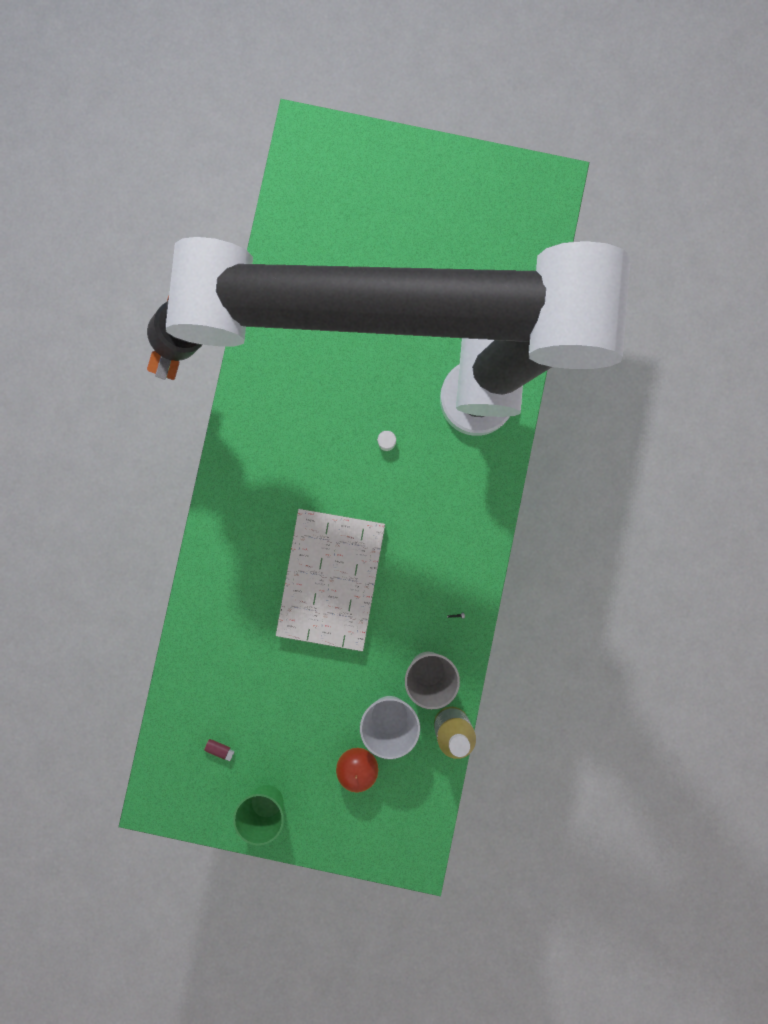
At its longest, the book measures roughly 0.2 metres.
